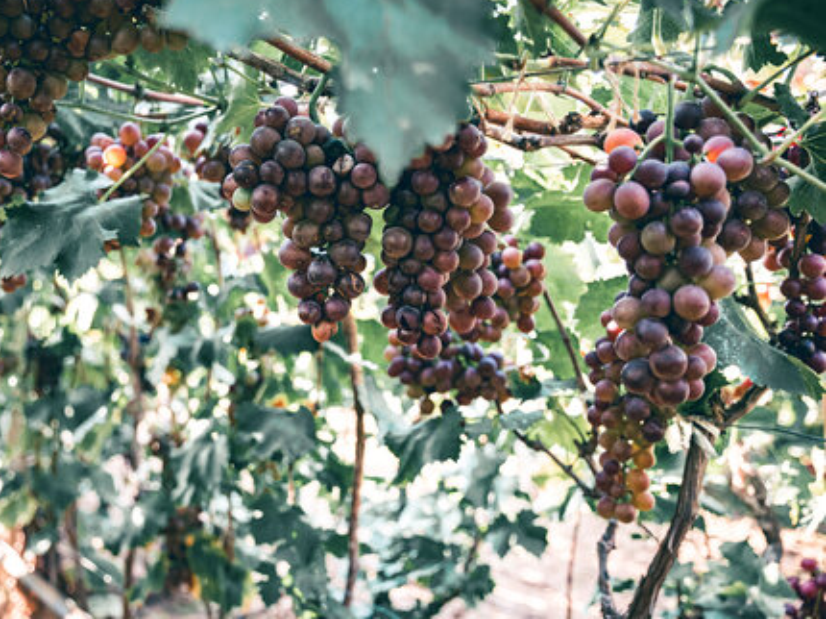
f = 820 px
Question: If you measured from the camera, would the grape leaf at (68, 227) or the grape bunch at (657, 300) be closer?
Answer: grape bunch

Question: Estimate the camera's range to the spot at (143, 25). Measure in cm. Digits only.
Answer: 56.1

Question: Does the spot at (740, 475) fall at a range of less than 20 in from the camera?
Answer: no

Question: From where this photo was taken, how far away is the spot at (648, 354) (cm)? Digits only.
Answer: 48.2

